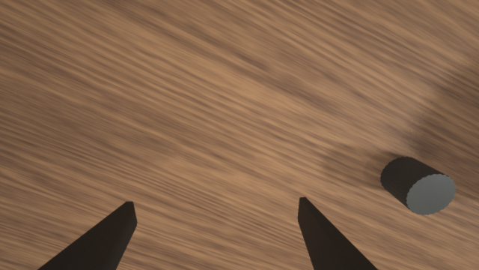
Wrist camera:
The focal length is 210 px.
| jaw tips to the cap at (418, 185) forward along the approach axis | 14 mm |
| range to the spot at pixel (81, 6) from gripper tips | 144 mm |
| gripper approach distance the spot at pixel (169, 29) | 45 mm |
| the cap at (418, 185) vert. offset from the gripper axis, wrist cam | up: 5 mm |
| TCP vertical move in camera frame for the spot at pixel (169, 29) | up |
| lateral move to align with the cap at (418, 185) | right: 126 mm |
